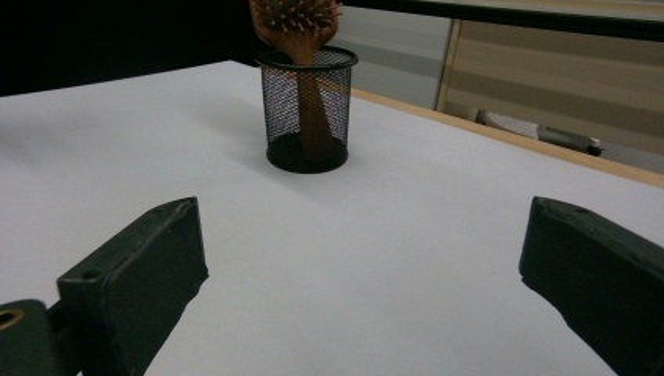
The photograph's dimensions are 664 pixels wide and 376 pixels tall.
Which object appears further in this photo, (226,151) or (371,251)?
(226,151)

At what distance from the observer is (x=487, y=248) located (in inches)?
9.66

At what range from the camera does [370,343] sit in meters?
0.18

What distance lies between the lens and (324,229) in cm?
25.5

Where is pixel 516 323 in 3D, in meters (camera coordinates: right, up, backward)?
(0.105, -0.077, -0.192)

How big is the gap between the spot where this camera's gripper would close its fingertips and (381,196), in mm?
186

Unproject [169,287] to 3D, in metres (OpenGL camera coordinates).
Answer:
(-0.035, -0.022, -0.074)

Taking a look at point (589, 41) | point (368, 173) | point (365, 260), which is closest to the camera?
point (365, 260)

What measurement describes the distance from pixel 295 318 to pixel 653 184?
15.89 inches

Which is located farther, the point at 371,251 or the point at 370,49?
the point at 370,49

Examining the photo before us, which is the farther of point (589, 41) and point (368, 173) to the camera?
point (589, 41)

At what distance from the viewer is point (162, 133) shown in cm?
38.1

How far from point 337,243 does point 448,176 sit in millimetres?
150

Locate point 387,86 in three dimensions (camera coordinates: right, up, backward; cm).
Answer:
(27.1, 48.5, -161.4)

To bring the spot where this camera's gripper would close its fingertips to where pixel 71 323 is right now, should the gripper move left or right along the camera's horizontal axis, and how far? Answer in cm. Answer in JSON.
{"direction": "left", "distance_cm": 5.3}

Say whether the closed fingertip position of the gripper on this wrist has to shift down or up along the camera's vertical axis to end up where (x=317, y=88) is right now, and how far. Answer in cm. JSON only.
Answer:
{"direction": "up", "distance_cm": 9.2}

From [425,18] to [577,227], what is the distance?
4.996 ft

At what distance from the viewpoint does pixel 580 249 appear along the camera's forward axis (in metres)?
0.08

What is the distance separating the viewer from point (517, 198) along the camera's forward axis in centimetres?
30.2

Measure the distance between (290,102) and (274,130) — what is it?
34 millimetres

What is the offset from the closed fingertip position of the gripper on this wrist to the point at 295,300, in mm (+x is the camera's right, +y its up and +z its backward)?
(-30, -57, -86)

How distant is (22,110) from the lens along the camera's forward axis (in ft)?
1.36

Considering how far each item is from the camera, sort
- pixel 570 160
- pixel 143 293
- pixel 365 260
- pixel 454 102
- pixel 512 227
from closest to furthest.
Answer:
pixel 143 293 → pixel 365 260 → pixel 512 227 → pixel 570 160 → pixel 454 102

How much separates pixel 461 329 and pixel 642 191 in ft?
0.88

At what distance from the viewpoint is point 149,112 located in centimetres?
43.3

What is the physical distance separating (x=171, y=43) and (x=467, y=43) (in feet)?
3.55

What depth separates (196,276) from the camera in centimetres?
8.6
